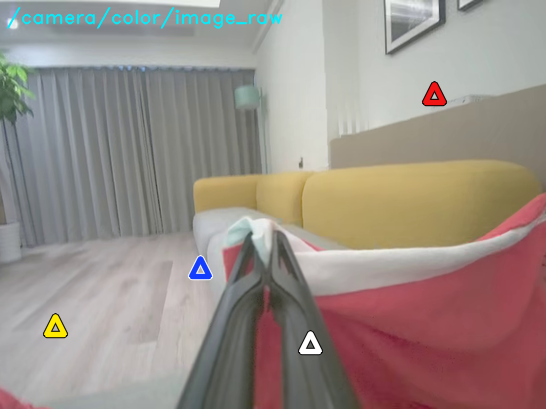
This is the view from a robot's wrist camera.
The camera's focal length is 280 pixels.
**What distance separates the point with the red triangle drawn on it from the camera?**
roughly 1.49 metres

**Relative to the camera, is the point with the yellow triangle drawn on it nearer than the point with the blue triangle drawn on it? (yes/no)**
yes

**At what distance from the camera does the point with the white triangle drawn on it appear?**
roughly 0.06 metres

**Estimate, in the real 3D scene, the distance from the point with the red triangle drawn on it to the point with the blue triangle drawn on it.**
roughly 1.85 metres

